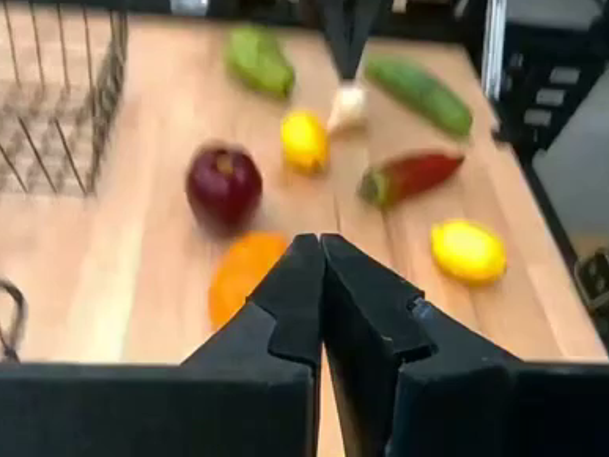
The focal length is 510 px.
Were the wrist camera rolled upside down about its lens axis, would the pepper at pixel (416, 172) show up to the right or left of the apple?
left

If this picture were projected onto a translucent screen, which side would the lemon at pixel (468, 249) be on for someone watching from behind it: right or left?
left

If I slice the image with a vertical cut through the gripper, which piece, right or left, would not contain the apple?
right

Suppose someone at the camera is told the pepper at pixel (416, 172) is rightward of the orange fruit at pixel (252, 257). Were they told the truth?
yes

In the camera's image, would moving the lemon straight to the left head it toward the orange fruit at pixel (252, 257)?
yes

